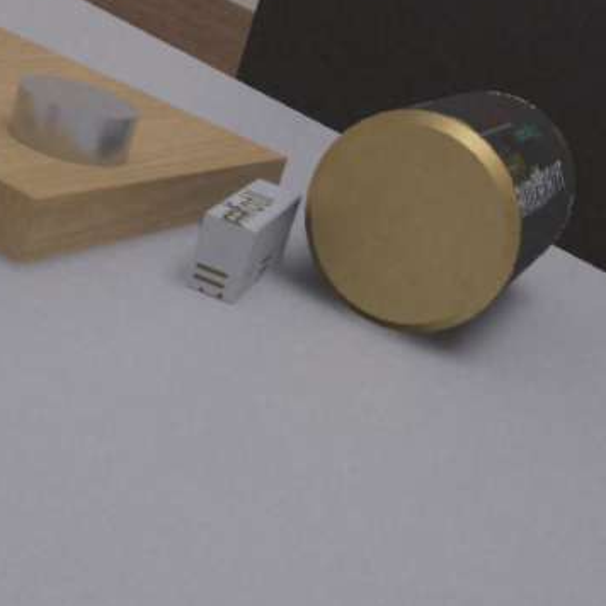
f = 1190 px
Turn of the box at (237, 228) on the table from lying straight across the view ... 75 degrees
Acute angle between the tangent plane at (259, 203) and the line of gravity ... 90 degrees
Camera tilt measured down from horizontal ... 20 degrees
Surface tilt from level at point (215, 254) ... 90 degrees
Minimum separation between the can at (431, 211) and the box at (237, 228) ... 0.2in
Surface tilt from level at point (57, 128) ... 90 degrees
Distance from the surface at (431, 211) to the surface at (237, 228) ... 2.5in
